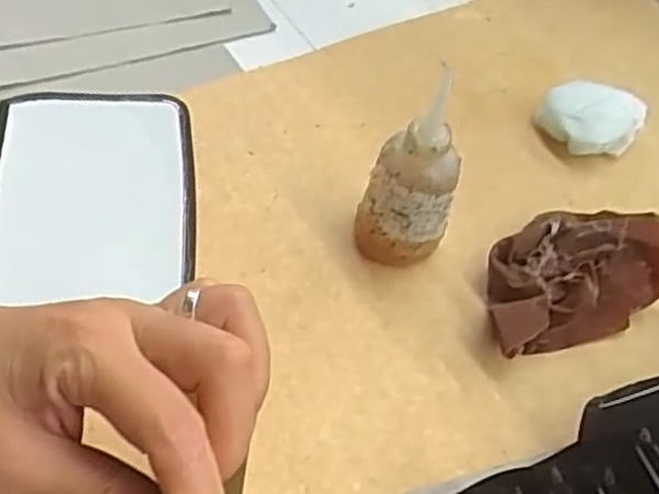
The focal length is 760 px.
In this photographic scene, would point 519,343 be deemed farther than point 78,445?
Yes

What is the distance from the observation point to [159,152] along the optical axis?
1.979 feet

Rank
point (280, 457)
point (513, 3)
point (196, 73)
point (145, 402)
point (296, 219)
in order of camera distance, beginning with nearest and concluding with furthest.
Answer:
point (145, 402) → point (280, 457) → point (296, 219) → point (196, 73) → point (513, 3)

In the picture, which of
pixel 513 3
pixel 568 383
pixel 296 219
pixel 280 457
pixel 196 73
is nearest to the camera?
pixel 280 457

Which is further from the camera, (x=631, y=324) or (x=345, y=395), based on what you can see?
(x=631, y=324)

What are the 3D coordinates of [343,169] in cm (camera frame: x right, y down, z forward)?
(1.2, -6.4, 63.2)

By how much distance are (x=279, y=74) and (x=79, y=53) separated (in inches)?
6.85

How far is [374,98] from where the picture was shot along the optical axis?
0.674 metres

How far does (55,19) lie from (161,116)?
0.482 feet

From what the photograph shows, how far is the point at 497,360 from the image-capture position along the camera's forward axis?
1.784 ft

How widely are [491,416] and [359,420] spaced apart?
0.090 m

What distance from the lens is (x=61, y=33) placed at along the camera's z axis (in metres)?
0.662

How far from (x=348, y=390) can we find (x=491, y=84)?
1.121 feet

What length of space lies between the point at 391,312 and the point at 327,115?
0.643 feet

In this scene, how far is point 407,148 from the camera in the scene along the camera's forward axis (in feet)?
1.675

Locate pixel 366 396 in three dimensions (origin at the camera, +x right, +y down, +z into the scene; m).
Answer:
(0.025, 0.100, 0.512)

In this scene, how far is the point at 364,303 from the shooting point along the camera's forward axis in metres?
0.554

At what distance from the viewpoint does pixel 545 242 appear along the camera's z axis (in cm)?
58.0

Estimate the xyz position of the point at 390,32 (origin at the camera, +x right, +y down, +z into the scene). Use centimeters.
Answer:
(5.7, -20.2, 72.2)

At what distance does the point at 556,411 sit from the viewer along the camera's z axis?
1.725ft

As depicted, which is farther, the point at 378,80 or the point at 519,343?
the point at 378,80

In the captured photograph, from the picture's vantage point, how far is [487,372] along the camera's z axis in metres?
0.538

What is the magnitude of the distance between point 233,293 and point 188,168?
15.40 inches
